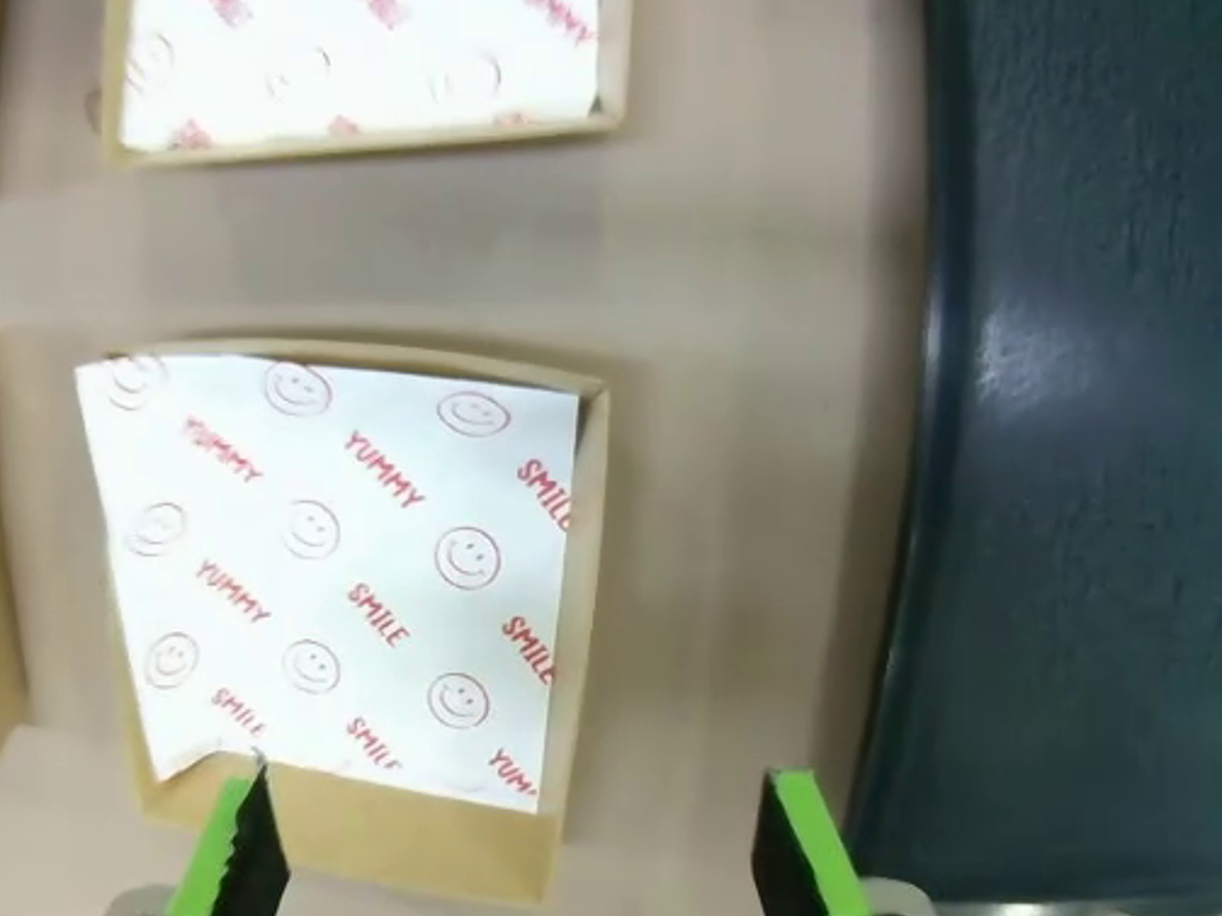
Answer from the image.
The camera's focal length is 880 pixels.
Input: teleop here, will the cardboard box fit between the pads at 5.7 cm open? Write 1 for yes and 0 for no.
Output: 0
